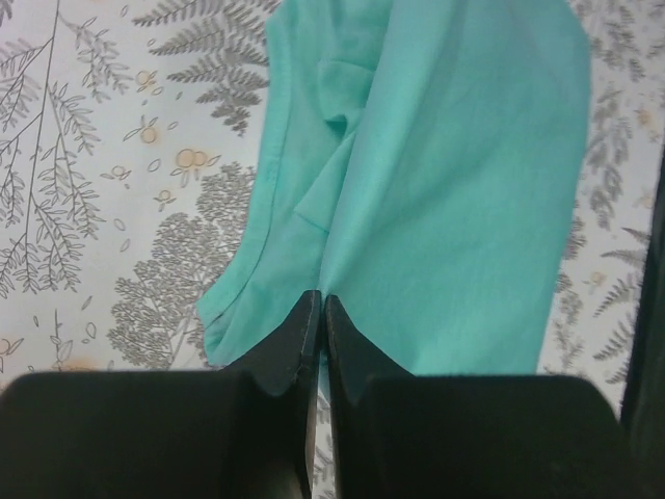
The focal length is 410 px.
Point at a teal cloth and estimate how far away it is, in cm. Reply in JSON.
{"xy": [370, 192], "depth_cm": 16.3}
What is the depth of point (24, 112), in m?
0.220
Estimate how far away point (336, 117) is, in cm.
24.5
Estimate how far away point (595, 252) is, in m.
0.285
